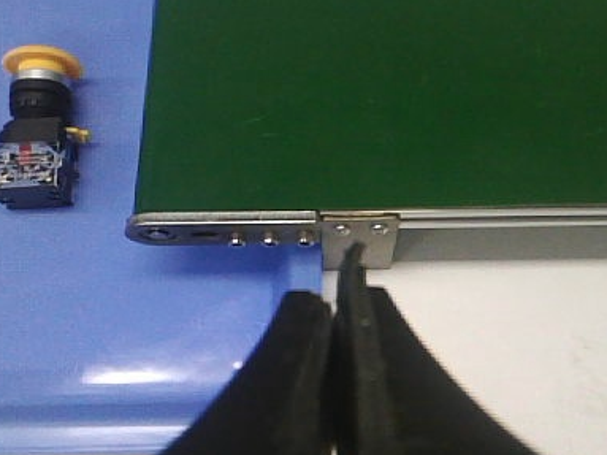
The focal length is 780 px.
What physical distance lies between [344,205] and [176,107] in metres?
0.087

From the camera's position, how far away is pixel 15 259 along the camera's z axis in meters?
0.388

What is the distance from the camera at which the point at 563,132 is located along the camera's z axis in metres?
0.328

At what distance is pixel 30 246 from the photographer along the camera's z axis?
0.390 m

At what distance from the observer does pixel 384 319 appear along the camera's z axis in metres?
0.102

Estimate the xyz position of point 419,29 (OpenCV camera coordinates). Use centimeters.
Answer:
(5.3, -9.1, 35.1)

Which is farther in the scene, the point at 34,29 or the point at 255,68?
the point at 34,29

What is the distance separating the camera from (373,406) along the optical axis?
0.264ft

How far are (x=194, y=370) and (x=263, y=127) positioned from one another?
0.381 ft

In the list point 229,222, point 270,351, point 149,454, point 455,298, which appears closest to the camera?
point 270,351

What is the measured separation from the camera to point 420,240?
37.7 centimetres

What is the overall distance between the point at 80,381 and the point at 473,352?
180 mm

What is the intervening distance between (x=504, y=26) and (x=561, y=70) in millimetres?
34

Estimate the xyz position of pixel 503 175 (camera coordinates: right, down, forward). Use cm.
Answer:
(8.4, -2.2, 32.3)

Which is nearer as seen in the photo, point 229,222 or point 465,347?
point 229,222

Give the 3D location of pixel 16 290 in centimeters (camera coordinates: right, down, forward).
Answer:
(-13.6, 3.0, 38.2)

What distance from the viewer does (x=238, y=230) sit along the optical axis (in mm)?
326

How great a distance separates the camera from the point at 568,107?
1.092 feet

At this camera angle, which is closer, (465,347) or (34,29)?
(465,347)

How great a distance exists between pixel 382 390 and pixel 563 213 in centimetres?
25.5

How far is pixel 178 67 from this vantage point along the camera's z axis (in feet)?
1.145

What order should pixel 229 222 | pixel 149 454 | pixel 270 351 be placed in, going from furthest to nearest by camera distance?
pixel 149 454, pixel 229 222, pixel 270 351

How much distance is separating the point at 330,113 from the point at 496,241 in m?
0.108
